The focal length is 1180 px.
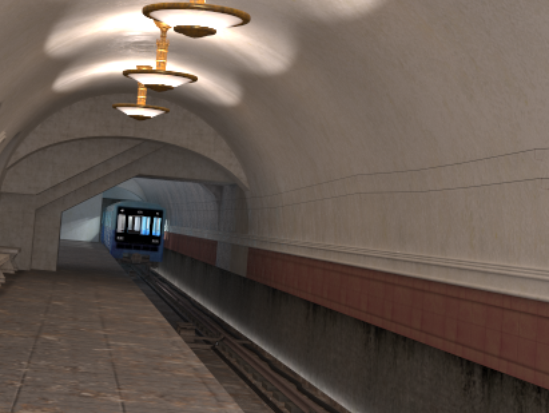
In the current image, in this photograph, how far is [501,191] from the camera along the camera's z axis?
10.9 metres

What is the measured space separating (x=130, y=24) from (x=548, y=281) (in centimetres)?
784

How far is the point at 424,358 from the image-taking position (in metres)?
13.4

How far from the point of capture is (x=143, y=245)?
48679 mm

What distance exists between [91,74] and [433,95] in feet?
33.5

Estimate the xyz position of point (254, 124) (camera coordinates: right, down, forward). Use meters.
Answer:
(-0.36, -1.44, 21.10)

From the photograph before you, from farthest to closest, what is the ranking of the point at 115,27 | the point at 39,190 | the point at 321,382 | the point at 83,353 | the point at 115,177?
the point at 115,177
the point at 39,190
the point at 321,382
the point at 115,27
the point at 83,353

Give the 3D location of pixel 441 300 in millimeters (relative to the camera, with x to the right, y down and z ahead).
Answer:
(1688, 947, 12626)

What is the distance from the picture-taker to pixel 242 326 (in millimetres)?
26982

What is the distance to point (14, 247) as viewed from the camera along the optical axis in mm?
25260

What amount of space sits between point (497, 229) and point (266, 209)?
12935mm

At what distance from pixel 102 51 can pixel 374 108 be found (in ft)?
19.1

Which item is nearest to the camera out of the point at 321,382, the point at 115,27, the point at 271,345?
the point at 115,27

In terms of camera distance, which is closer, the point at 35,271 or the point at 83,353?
the point at 83,353

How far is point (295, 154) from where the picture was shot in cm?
1932

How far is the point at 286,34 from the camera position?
1419 cm

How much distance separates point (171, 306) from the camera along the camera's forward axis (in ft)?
116

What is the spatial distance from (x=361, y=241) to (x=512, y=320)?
5.56 m

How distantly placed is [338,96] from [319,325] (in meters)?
5.13

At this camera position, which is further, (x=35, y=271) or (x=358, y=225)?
(x=35, y=271)

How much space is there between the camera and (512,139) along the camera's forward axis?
33.8 feet

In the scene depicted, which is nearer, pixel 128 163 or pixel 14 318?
pixel 14 318

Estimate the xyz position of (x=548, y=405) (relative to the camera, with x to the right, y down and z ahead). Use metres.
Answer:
(2.17, 1.58, 10.05)
